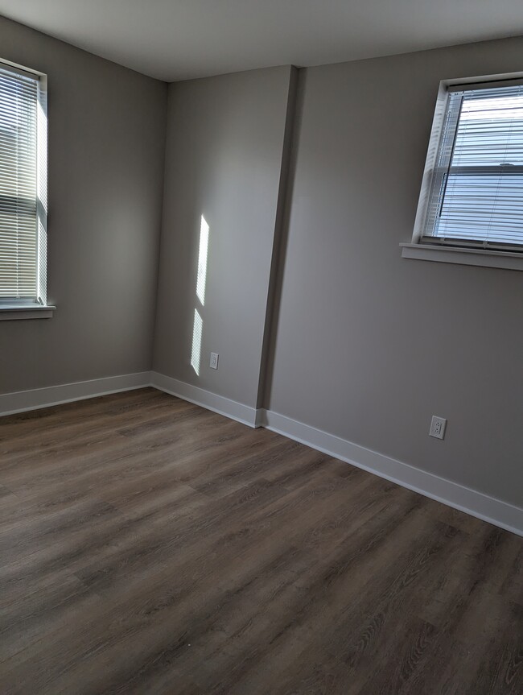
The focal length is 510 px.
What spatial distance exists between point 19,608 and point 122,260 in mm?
2623

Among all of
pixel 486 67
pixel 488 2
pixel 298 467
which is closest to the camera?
pixel 488 2

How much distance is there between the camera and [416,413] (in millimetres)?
2863

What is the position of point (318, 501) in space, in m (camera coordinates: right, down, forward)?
(0.30, 0.80, 2.64)

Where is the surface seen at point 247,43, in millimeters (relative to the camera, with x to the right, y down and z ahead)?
(-78, -1690, 2812)

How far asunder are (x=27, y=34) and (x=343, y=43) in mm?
1844

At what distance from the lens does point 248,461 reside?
300 cm

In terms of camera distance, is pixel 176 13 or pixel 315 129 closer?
pixel 176 13

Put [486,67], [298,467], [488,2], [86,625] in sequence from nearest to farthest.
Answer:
[86,625]
[488,2]
[486,67]
[298,467]

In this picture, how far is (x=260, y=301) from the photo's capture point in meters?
3.43

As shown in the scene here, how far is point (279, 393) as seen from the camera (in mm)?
3502

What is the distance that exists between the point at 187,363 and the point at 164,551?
2.02 m

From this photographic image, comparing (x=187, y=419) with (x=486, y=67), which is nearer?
(x=486, y=67)

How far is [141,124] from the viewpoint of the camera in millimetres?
3711

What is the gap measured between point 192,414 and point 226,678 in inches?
88.1

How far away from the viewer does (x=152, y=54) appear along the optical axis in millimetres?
3174

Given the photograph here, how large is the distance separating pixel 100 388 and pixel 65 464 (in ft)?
3.90

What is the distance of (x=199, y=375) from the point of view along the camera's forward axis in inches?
153

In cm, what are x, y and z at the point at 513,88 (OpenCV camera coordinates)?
(123, -126, 246)

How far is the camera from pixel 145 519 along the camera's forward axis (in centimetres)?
230

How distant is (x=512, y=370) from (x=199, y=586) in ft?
5.85

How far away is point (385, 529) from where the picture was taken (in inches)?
96.3

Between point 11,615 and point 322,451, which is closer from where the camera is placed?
point 11,615
